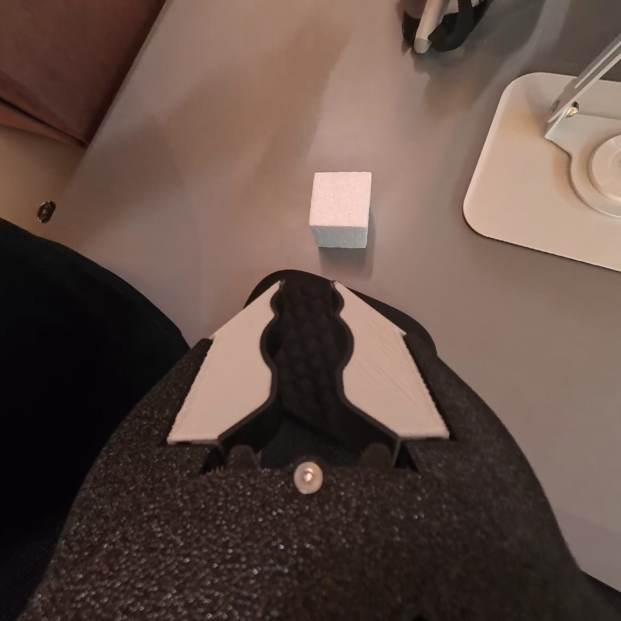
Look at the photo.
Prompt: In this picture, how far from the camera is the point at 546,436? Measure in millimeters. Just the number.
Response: 211

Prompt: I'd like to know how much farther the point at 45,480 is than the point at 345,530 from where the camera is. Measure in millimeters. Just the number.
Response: 115

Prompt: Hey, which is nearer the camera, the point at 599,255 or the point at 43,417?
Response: point at 43,417

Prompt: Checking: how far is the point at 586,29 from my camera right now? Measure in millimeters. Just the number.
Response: 248

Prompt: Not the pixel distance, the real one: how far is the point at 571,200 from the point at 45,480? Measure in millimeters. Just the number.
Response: 444

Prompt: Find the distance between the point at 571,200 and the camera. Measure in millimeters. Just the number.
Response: 228

